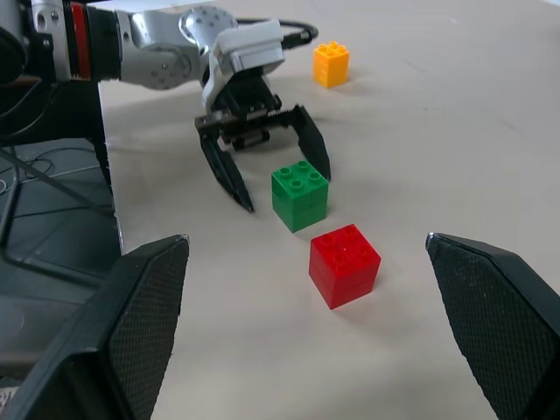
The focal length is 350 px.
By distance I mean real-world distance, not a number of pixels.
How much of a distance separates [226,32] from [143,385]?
8.78 inches

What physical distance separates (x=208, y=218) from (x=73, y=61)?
165 millimetres

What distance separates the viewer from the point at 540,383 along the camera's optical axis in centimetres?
6.1

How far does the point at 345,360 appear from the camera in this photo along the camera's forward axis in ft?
0.625

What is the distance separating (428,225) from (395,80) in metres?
0.235

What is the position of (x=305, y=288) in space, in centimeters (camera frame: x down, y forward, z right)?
(5.1, 22.4, 1.9)

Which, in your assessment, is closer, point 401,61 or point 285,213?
point 285,213

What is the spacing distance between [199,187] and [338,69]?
22.5cm

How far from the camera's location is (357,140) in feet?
1.083

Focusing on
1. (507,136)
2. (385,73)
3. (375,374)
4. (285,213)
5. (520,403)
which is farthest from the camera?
(385,73)

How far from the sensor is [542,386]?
6.1cm

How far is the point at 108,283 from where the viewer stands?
0.220 ft

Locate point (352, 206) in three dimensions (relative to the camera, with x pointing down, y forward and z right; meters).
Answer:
(-0.002, 0.271, 0.059)

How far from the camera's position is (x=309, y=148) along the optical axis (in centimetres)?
30.2

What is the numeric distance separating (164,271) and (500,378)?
75 millimetres

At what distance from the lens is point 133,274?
0.227 feet

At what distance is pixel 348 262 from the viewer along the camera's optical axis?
19.2cm

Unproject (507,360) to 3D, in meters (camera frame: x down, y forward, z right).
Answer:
(0.030, 0.068, 0.046)

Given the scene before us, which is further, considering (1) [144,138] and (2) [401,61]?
(2) [401,61]

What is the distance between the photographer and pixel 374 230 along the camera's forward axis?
9.98 inches

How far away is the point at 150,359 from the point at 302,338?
0.143 meters

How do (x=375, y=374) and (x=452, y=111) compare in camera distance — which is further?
(x=452, y=111)

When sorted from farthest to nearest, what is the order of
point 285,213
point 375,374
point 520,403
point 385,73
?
point 385,73, point 285,213, point 375,374, point 520,403
